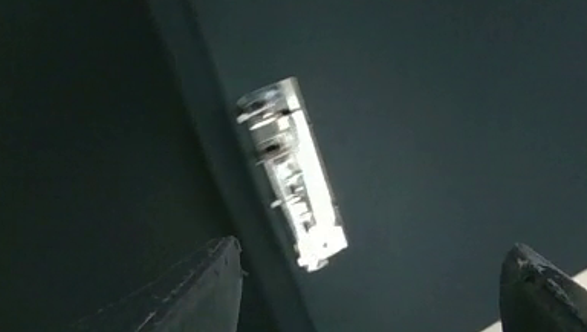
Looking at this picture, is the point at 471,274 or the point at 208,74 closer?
the point at 208,74

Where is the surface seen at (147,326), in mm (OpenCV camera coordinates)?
(-20, 23, 96)

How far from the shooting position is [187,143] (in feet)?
1.054

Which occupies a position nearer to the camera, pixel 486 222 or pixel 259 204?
pixel 259 204

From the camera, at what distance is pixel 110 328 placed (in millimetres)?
97

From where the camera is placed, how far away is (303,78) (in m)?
0.335

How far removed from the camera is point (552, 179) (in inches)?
15.99

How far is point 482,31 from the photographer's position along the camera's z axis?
361mm

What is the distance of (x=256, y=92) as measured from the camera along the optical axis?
32.8cm

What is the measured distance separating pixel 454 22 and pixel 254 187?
140 mm

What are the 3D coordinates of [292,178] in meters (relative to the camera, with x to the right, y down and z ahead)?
(0.001, 0.006, 0.347)

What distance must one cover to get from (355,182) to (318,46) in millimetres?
77

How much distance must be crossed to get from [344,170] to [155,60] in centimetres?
11.4

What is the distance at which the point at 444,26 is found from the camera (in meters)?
0.353

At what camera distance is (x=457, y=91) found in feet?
1.201

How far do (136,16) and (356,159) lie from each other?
0.133 metres

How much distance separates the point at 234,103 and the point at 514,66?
16.6cm

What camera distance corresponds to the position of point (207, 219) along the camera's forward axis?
332 millimetres

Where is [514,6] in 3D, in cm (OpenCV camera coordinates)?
(12.5, -9.0, 36.4)

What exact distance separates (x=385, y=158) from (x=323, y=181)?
3.8 cm
